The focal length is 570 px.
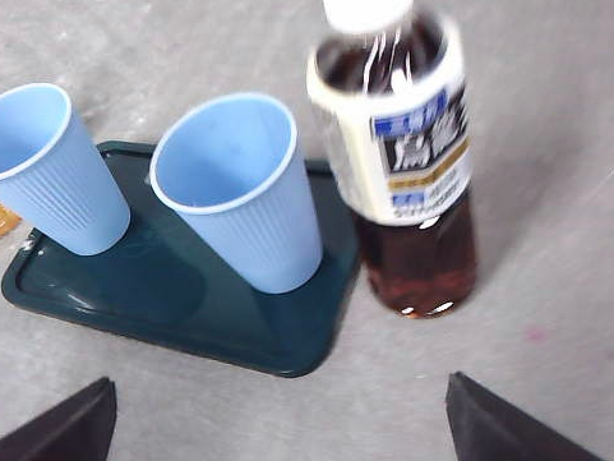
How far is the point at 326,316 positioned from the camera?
349mm

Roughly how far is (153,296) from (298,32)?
10.73 inches

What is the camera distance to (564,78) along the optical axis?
0.41 m

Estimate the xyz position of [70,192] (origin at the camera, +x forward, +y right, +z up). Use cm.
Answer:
(37.1, -15.4, 2.5)

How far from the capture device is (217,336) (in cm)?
36.0

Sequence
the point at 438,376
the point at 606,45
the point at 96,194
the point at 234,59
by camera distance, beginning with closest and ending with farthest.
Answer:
the point at 438,376
the point at 96,194
the point at 606,45
the point at 234,59

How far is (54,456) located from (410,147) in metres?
0.16

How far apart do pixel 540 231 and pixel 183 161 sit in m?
0.21

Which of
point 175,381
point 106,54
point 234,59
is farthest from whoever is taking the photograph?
point 106,54

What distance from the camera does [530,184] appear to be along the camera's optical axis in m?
0.37

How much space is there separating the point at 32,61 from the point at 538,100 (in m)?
0.49

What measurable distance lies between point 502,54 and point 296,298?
242 millimetres

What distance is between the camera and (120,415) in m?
0.35

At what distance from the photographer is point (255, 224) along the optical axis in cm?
29.9

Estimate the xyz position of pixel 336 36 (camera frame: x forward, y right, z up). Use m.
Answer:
(0.205, 0.010, 0.068)

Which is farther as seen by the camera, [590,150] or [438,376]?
[590,150]

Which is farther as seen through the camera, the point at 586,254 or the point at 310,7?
the point at 310,7

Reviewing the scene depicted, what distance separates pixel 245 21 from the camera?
54.8 cm

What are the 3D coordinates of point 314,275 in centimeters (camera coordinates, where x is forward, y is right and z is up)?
(36.9, 0.5, -2.9)

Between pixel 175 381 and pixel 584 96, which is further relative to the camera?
pixel 584 96

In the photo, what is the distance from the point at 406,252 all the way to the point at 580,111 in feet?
0.66

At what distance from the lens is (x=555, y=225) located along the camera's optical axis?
1.154ft

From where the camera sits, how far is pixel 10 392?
37.8cm
